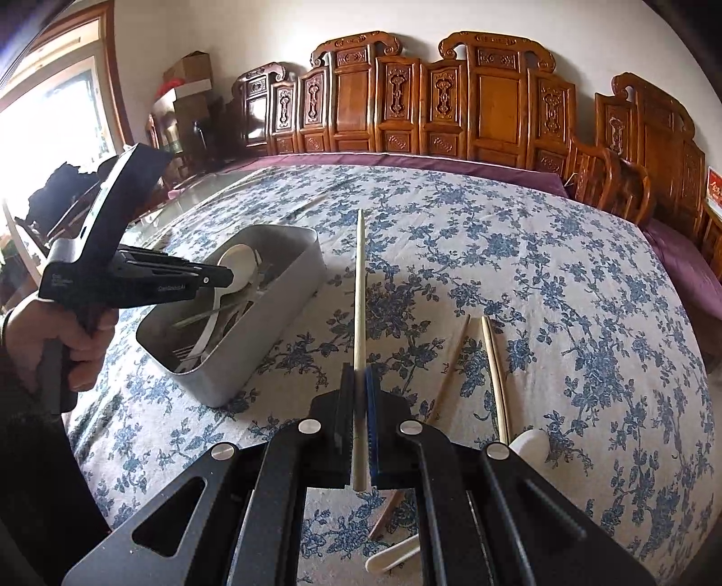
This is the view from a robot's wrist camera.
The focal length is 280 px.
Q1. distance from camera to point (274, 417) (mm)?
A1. approximately 200 mm

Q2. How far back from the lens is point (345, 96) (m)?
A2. approximately 1.127 m

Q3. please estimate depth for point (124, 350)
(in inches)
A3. approximately 10.5 in

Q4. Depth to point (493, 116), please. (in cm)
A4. approximately 87.5 cm

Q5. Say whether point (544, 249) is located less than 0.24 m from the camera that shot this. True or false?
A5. false

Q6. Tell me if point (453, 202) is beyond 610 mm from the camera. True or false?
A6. false

